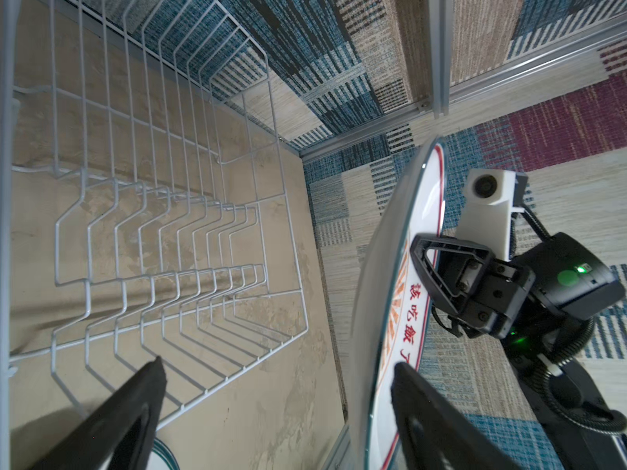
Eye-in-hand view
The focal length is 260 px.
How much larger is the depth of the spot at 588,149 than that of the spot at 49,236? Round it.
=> 16 in
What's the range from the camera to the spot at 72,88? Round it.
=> 10 in
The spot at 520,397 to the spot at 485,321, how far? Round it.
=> 21 in
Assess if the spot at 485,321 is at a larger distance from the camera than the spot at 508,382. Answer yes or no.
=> no
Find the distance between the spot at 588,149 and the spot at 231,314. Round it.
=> 30 in
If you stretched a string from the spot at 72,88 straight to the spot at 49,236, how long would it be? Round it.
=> 6 in
